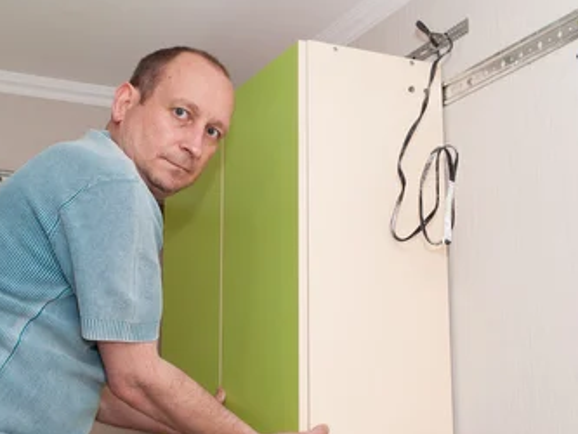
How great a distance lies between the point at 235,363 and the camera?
2.53 meters

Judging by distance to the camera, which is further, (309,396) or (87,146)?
(309,396)

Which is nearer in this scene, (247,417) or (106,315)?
(106,315)

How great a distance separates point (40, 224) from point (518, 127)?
3.56 ft

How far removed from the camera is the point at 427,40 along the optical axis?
2.62 m

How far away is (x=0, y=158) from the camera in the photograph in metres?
3.41

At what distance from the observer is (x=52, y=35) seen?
10.4 feet

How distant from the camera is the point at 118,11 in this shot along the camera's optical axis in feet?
9.88

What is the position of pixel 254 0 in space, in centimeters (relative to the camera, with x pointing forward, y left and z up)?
(292, 10, 62)

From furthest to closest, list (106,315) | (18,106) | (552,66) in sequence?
(18,106) > (552,66) > (106,315)

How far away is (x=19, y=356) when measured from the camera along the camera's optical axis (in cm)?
166

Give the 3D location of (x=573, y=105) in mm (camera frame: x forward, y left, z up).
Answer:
(2085, -587, 230)

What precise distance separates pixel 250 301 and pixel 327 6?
96cm

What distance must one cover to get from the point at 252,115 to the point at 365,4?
563 millimetres

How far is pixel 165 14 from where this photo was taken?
3.03 m

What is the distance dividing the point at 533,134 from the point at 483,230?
0.84 ft

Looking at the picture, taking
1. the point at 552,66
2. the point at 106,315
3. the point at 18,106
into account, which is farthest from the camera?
the point at 18,106

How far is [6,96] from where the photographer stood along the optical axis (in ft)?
11.4

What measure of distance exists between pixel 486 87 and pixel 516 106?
0.42 feet

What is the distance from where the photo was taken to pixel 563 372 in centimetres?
203

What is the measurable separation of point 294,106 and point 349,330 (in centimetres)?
53

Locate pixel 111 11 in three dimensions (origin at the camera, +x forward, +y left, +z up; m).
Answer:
(3.01, 0.52, 0.61)

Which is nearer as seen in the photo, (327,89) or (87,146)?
(87,146)
